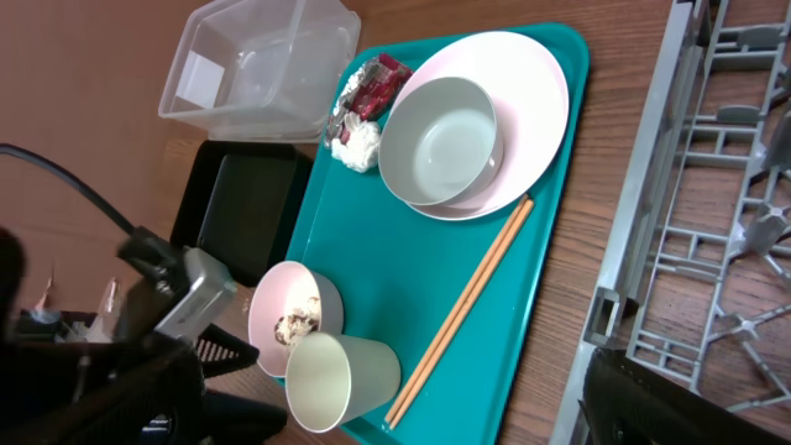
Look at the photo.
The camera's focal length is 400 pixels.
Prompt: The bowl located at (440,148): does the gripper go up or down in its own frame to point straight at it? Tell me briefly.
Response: Go down.

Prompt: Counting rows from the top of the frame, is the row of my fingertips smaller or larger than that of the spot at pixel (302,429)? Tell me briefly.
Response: The row number is smaller for the fingertips.

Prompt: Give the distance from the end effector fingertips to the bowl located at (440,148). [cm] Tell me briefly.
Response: Close to 33.0cm.

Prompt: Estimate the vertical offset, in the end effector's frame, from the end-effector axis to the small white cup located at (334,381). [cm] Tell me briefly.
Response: Move the gripper 19.8cm down.

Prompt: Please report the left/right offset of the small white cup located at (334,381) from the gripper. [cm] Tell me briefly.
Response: Approximately 5.1cm left.

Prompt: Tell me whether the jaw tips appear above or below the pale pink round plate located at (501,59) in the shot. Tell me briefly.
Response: In the shot, the jaw tips are below the pale pink round plate located at (501,59).

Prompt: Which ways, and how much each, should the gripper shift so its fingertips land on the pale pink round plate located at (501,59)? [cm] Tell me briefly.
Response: 10.0cm right, 5.3cm up and 33.2cm forward, gripper frame.

